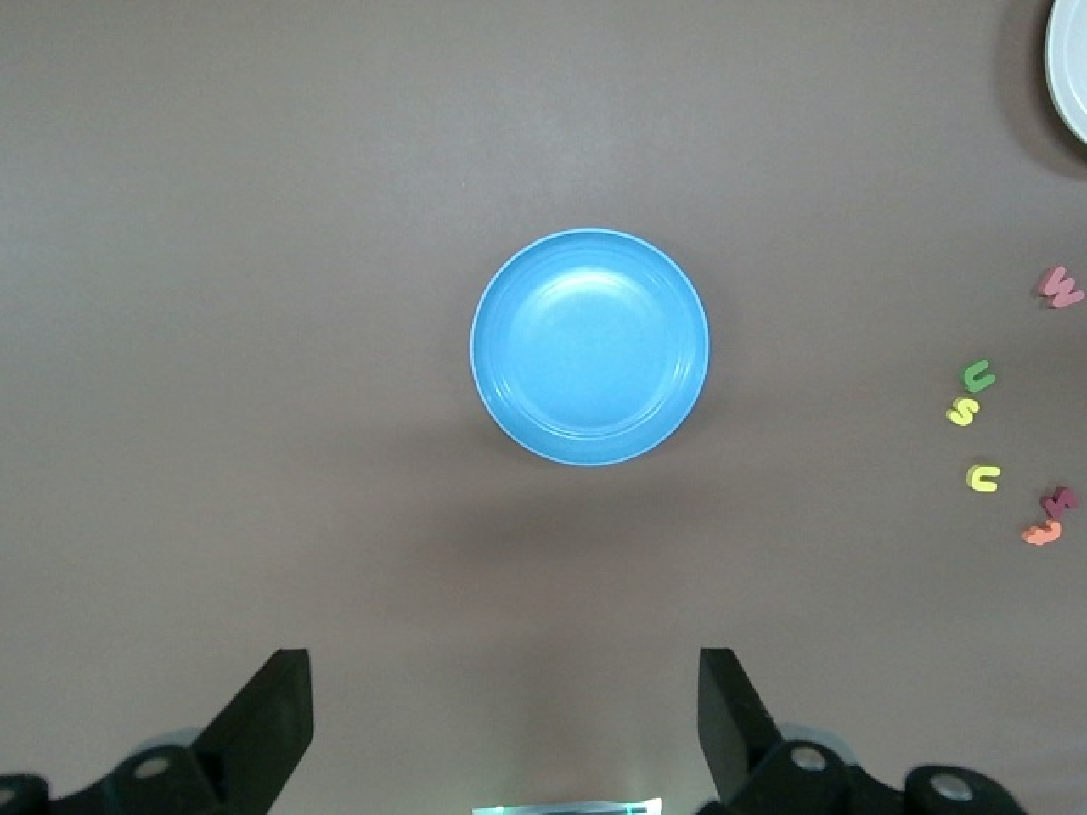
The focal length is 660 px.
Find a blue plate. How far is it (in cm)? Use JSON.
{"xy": [591, 347], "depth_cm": 56.3}
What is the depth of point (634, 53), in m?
0.519
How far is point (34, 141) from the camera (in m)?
0.539
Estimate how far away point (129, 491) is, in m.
0.603
